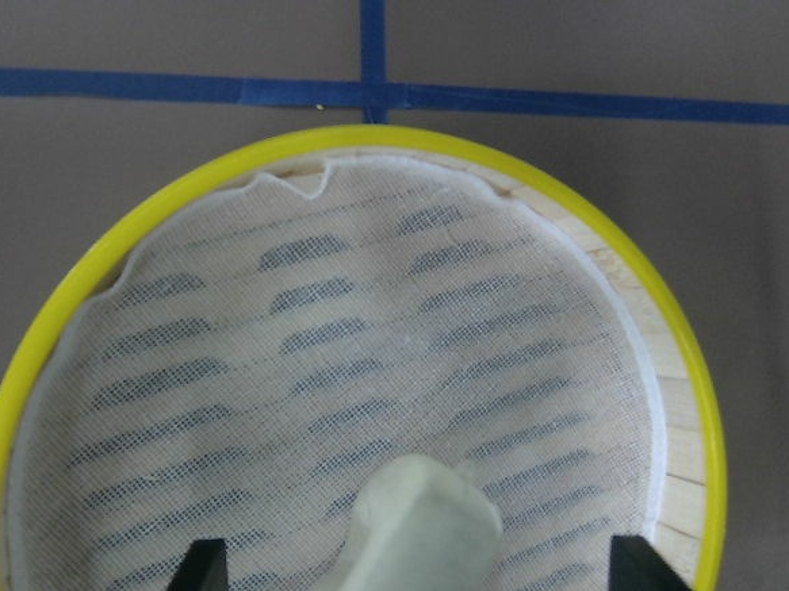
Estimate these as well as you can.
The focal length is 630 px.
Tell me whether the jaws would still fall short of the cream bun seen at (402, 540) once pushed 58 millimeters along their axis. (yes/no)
no
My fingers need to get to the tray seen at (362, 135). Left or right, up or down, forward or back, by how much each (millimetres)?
left 13 millimeters, up 110 millimeters, forward 33 millimeters
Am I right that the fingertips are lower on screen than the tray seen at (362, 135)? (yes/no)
yes
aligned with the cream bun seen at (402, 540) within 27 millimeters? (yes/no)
yes
